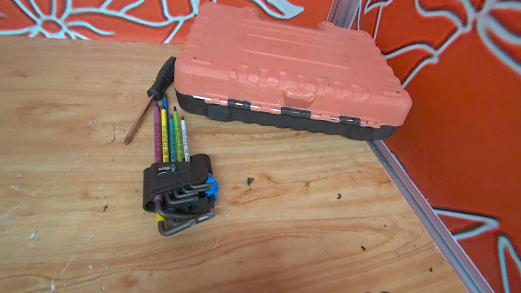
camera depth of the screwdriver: 298 millimetres
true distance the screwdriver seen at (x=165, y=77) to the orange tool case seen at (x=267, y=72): 129 millimetres
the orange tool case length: 252 millimetres
